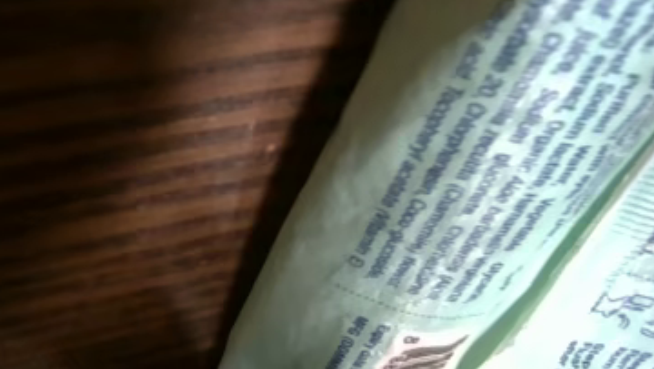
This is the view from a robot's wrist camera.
What's the as-the-crow-flies distance from pixel 118,242 to pixel 88,282 (cm)?
Approximately 0.7 cm.
Given 10 cm, is pixel 88,282 nearer the camera than that?
yes
What's the camera's distance to pixel 118,242 (cm)?
Somewhere near 6.8 cm.
Distance from camera to pixel 326,222: does it exceed 3 cm?
yes
Report the depth value at pixel 489,171. (Unit: cm)
Pixel 489,171 sits about 6.5 cm away.
the depth at pixel 302,239 (cm)?
7.2 cm from the camera.
Please verify whether the lens is less than 5.4 cm from pixel 458,322.
no
